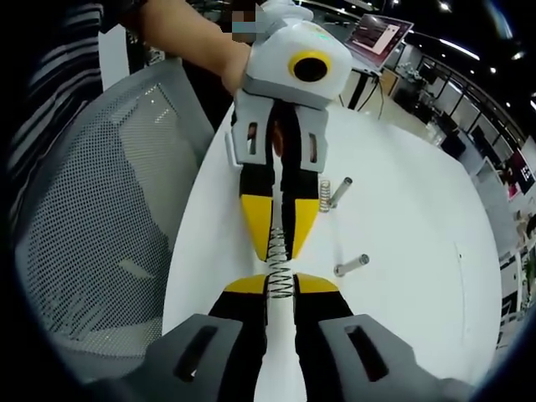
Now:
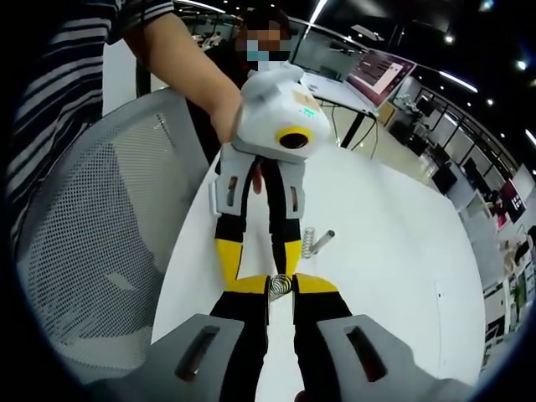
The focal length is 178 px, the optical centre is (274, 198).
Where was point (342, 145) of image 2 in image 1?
[349, 107]
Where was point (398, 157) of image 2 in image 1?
[405, 125]
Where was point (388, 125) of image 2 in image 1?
[392, 93]
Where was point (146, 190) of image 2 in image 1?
[151, 162]
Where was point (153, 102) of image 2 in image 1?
[153, 74]
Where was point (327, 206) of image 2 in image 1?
[342, 163]
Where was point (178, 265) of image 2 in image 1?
[191, 235]
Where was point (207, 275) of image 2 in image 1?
[222, 242]
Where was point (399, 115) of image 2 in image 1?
[402, 83]
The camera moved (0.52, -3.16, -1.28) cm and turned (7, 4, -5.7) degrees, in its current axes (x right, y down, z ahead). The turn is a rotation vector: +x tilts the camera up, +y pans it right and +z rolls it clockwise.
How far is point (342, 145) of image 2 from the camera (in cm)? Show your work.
Match in image 1: (349, 107)
Lens distortion: too large to triangulate
Estimated depth ≈ 82.2 cm
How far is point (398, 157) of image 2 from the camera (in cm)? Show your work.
Match in image 1: (405, 125)
Lens distortion: too large to triangulate
Estimated depth ≈ 289.1 cm
